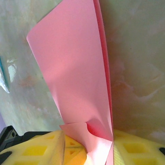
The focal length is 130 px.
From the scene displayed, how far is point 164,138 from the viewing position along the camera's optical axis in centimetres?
7.5

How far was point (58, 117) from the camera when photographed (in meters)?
0.171

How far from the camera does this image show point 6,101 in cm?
39.8

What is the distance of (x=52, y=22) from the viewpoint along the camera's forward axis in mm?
108

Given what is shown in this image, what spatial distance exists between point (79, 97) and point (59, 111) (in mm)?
46

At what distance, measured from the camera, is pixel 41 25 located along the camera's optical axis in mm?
121

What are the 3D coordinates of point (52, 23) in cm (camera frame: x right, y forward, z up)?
(-2.4, 10.9, 4.8)

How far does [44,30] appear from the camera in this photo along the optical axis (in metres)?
0.120

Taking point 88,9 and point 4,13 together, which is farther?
point 4,13

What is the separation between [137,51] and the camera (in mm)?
70

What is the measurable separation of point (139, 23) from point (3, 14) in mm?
199

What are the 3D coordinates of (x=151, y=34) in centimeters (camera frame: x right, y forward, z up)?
(3.3, 6.3, 2.3)

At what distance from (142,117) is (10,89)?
305 mm

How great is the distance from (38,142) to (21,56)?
0.502 ft

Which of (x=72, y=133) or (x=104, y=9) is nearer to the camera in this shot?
(x=104, y=9)

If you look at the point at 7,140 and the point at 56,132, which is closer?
the point at 56,132

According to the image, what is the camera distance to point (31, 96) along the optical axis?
0.718 ft

